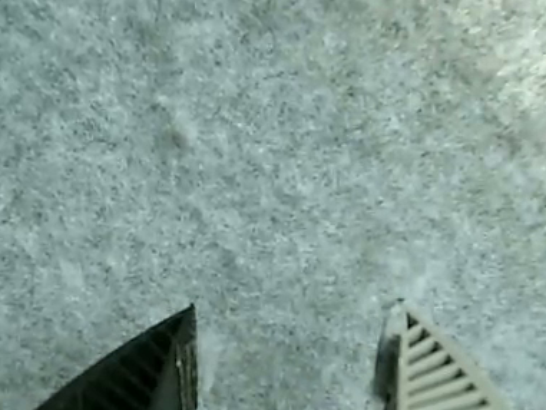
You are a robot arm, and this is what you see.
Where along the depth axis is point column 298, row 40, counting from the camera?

Roughly 13.7 cm from the viewpoint.

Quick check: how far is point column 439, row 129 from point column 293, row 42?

Roughly 3.7 cm in a straight line.

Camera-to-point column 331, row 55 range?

13.8 cm or so.

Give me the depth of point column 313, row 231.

It's roughly 14.9 cm from the lens.

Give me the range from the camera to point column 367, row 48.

Somewhere near 13.9 cm.

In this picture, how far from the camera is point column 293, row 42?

It's about 13.7 cm away.

